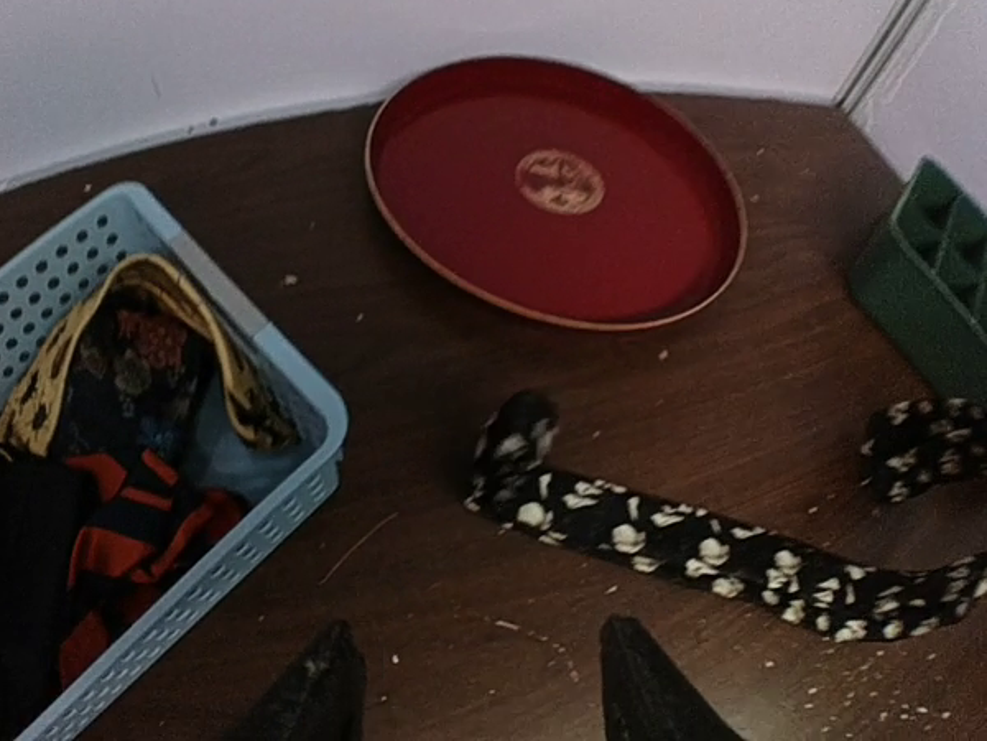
jaw tip to the fabric at (923, 443) distance - 36.1 centimeters
